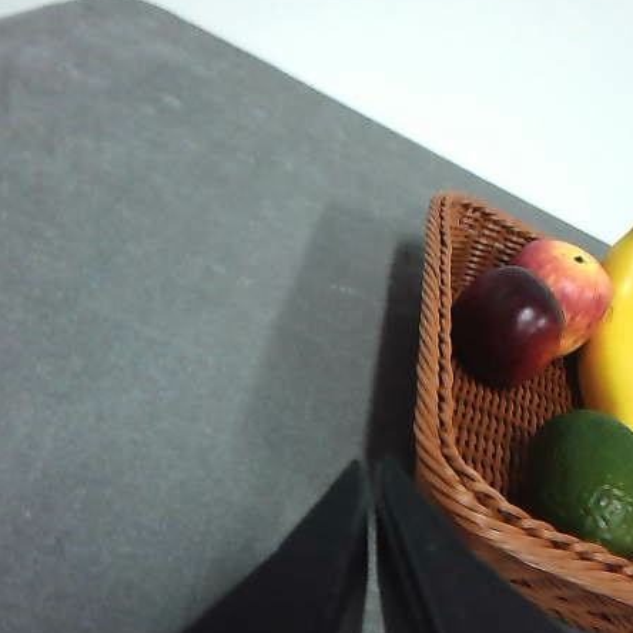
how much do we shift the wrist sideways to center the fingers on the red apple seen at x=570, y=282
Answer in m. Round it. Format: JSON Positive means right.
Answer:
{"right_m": 0.12}
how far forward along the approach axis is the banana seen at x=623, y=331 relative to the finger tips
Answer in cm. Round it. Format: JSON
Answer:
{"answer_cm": 27}
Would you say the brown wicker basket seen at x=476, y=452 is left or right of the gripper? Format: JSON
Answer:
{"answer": "right"}
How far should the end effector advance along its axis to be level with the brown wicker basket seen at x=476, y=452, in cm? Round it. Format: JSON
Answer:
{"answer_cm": 18}
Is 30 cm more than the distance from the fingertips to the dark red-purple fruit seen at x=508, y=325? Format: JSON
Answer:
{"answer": true}
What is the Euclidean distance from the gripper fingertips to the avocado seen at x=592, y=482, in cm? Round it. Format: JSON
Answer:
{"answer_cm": 18}
